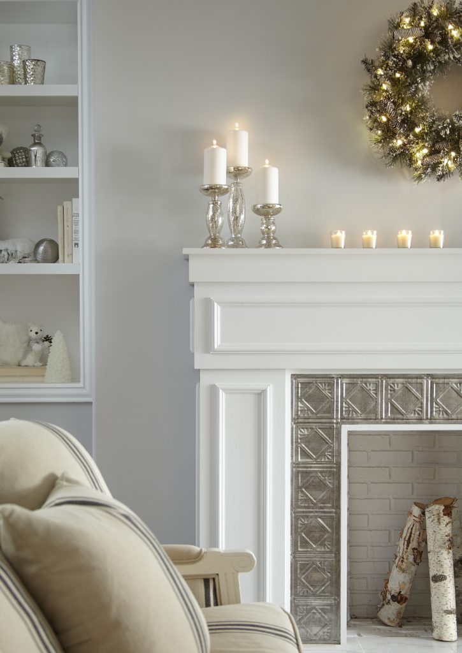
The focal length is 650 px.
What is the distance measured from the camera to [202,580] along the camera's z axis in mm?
1542

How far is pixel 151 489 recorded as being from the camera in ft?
8.20

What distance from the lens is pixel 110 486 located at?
2.49m

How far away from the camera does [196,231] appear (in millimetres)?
2502

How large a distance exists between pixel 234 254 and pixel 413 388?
0.77m

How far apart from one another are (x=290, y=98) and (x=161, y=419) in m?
1.32

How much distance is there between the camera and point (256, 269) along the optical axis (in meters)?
2.21

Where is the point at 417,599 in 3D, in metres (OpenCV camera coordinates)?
(0.74, 1.08, 2.59)

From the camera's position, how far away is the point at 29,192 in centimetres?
271

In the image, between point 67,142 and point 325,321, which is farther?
point 67,142

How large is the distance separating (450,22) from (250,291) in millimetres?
1220

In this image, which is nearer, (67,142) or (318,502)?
(318,502)

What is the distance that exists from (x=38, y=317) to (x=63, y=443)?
1464 millimetres

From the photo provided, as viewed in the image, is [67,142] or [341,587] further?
[67,142]

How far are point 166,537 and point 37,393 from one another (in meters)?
0.74

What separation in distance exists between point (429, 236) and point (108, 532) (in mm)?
1828

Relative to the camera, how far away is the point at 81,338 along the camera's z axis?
2.51m

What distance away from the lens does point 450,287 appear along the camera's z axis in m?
2.23

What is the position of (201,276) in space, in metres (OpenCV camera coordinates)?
(-0.10, -0.17, 2.21)

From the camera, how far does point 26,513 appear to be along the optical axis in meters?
0.88

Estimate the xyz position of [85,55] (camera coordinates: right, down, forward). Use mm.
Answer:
(-561, -1042, 2516)
